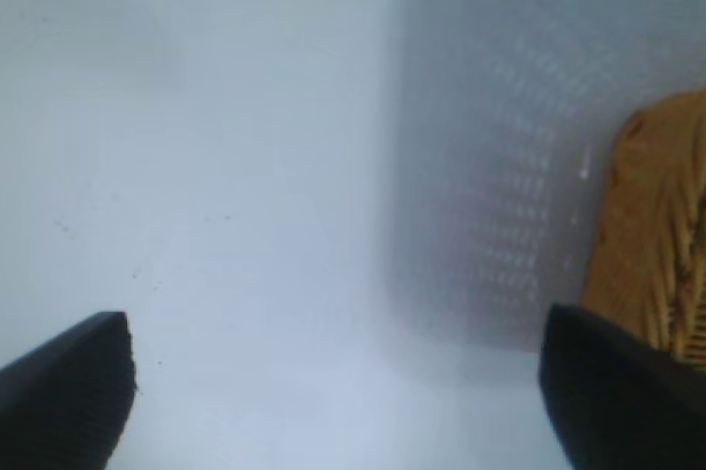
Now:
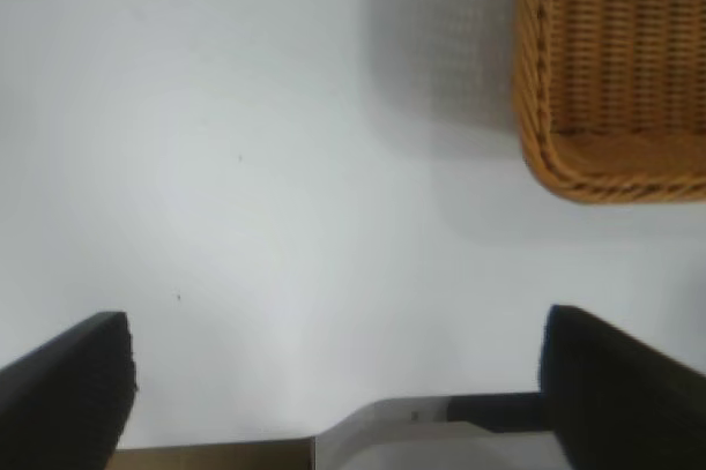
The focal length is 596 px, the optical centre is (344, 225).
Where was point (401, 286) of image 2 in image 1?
out of view
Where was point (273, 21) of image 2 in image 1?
[252, 233]
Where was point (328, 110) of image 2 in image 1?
[326, 337]
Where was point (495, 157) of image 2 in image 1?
hidden
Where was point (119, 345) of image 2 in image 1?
on the gripper
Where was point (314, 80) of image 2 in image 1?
[309, 303]
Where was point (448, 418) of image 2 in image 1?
out of view
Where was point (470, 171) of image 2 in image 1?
[506, 397]
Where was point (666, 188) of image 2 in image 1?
out of view
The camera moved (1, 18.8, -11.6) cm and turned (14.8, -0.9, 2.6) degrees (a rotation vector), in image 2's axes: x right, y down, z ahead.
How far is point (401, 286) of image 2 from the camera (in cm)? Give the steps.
Match in image 1: out of view, so can't triangulate
Depth by eye ≈ 38.2 cm
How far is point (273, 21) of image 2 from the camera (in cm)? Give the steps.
Match in image 1: (252, 233)
Lens distortion: small
With the camera's turn undone = (252, 233) rotated by (-14.8, 0.9, -2.6) degrees = (262, 395)
Parallax in y = 395 - 21 = 374 px
Pixels from centre = 395 - 225 = 170 px
Depth = (focal length · move down - pixels from centre · move ahead) / parallax = (596 · 18.8 - 170 · (-11.6)) / 374 = (11204.8 - (-1972)) / 374 = 13176.8 / 374 = 35.2 cm
